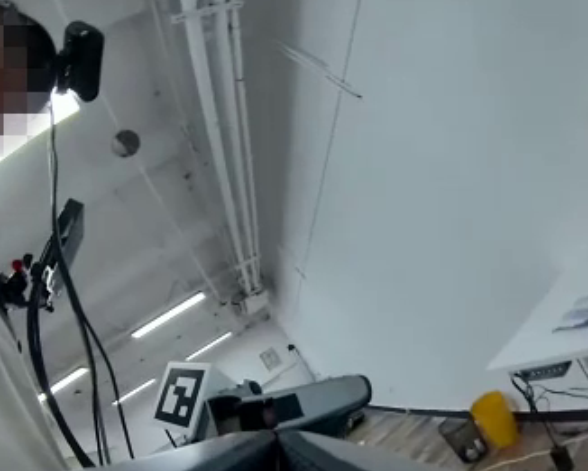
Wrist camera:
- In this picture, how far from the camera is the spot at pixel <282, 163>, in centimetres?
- 249.9 centimetres.
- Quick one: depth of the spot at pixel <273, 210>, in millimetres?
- 3218 millimetres.
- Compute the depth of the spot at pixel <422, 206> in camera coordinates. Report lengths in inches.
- 54.2 inches.
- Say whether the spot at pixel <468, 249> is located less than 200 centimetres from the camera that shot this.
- Yes.
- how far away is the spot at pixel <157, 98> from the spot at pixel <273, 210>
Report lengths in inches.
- 66.5 inches.
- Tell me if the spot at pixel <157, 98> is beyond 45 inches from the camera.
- Yes.
